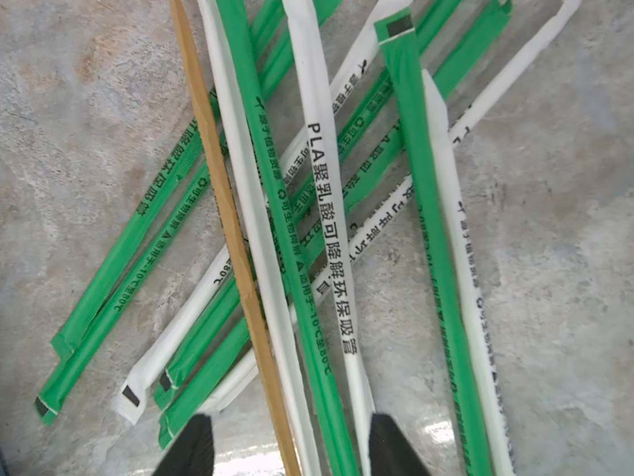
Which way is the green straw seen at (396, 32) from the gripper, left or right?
The green straw seen at (396, 32)? right.
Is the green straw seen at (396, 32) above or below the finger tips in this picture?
The green straw seen at (396, 32) appears above the finger tips in the picture.
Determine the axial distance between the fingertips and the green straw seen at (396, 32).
Close to 105 mm.
